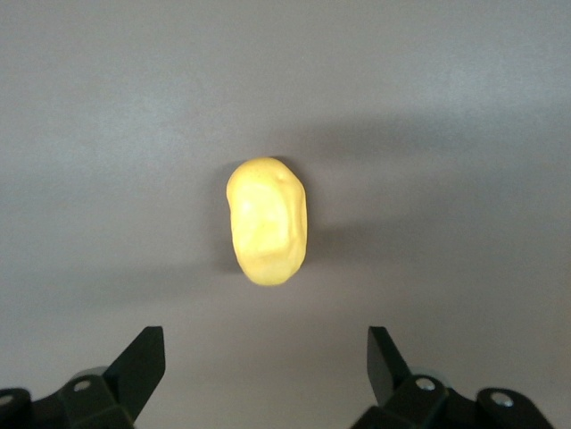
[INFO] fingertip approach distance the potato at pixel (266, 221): 7 cm
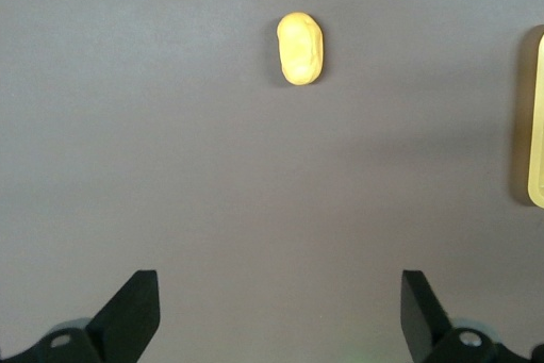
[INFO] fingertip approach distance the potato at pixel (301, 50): 37 cm
